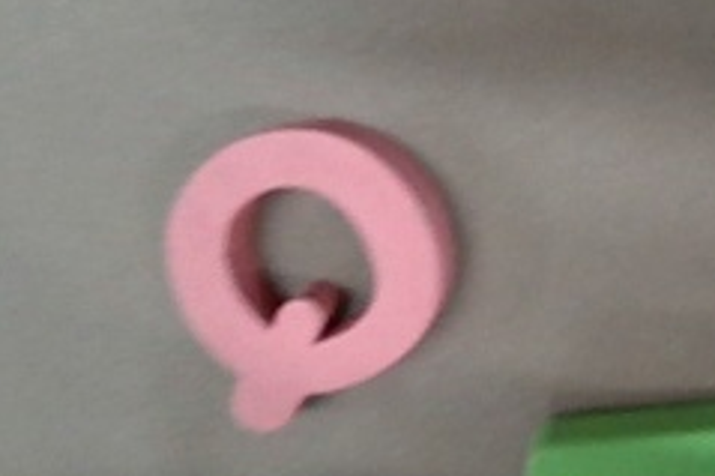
A guess about which side of the small green foam letter at [689, 471] the pink Q-shaped letter at [276, 348] is on turned out correct. Which side was guessed, right or left?
Answer: left
If you cut the photo in half but wanted to keep the small green foam letter at [689, 471], which half would you throw away, right or left?
Answer: left
